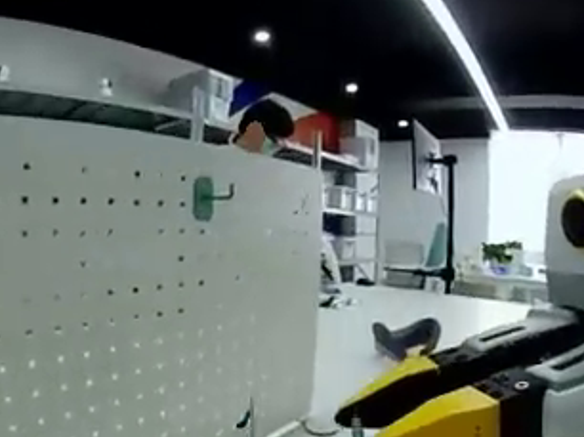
Question: I'm trying to figure out how much farther back the spot at pixel <491, 172> is than the spot at pixel <262, 193>. Any idea?
Answer: Roughly 4.75 meters.

Question: I'm trying to figure out how much farther back the spot at pixel <405, 153> is than the spot at pixel <168, 94>. Any idea?
Answer: Roughly 2.48 meters.

Question: I'm trying to figure out how much farther back the spot at pixel <306, 123> is than the spot at pixel <172, 100>. Any idea?
Answer: Roughly 1.62 meters.

